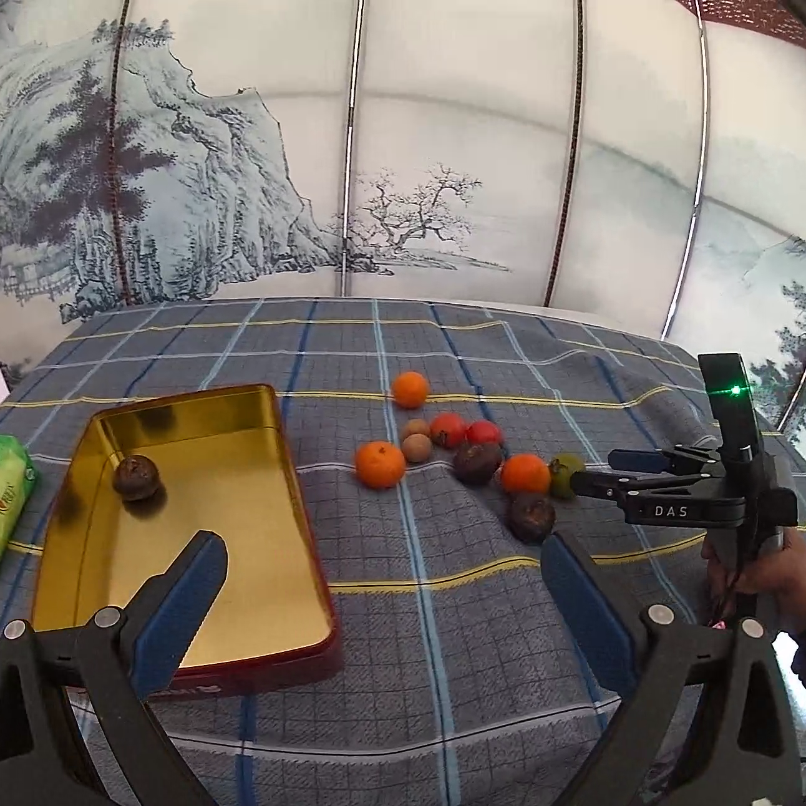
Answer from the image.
Shifting the tangerine at (378, 463) which way, left or right in the camera view, would widen the horizontal gap between it and the green fruit at (562, 466)?
=> left
If the green fruit at (562, 466) were pushed straight away from the tangerine at (378, 463), which way would it move from the camera's view, right or left?
=> right
